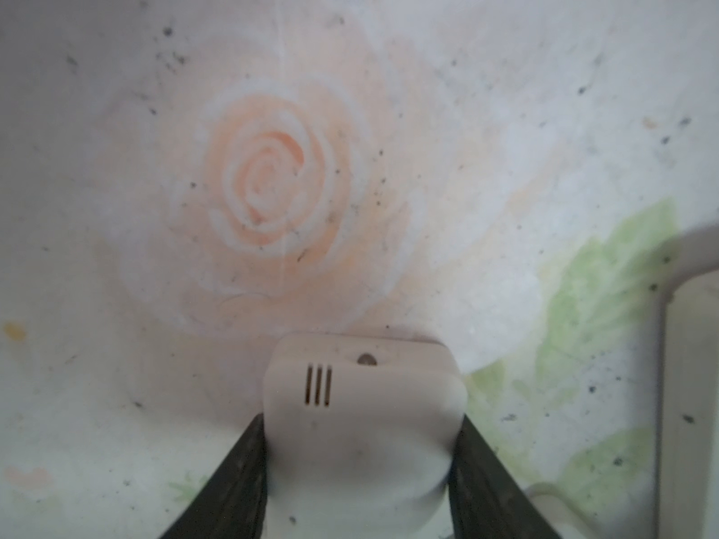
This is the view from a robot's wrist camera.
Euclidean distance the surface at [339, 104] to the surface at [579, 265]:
0.073m
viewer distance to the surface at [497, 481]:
0.071m
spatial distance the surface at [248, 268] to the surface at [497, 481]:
0.077m
